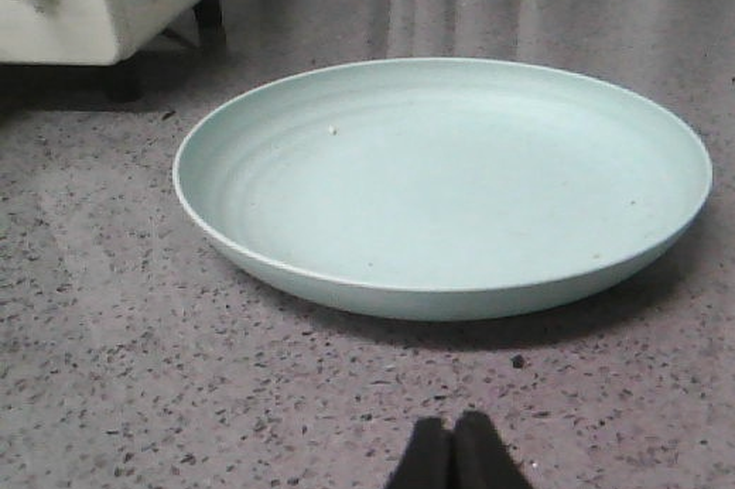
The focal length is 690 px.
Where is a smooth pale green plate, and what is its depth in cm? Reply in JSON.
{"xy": [416, 188], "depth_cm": 29.0}
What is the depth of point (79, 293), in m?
0.233
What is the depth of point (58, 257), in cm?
25.0
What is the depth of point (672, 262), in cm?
25.4
